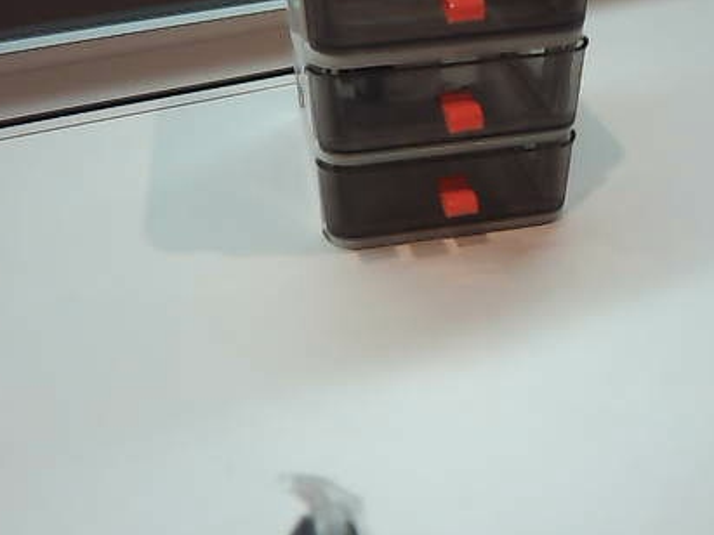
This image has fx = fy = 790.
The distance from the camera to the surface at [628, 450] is 11.7 inches.
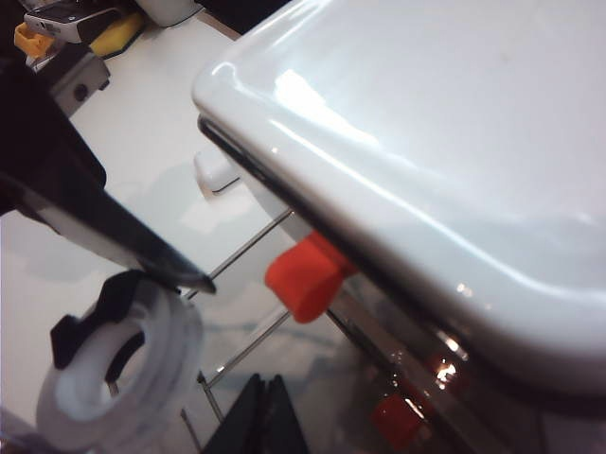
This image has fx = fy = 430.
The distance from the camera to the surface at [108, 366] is 4.8 inches.
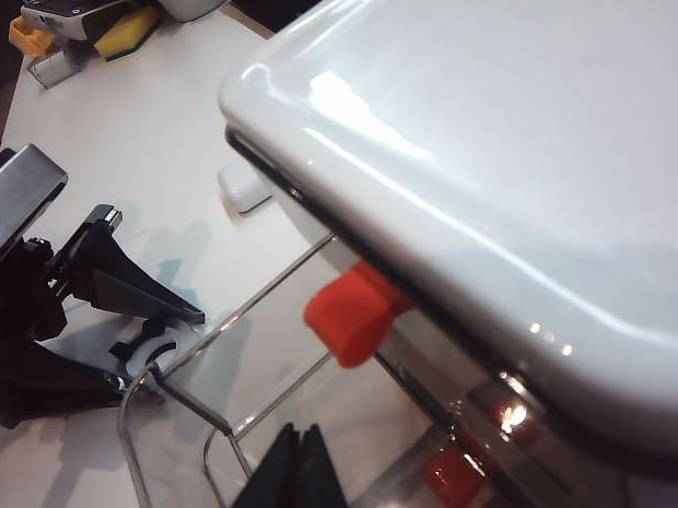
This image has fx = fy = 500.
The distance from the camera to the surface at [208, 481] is 9.5 inches.
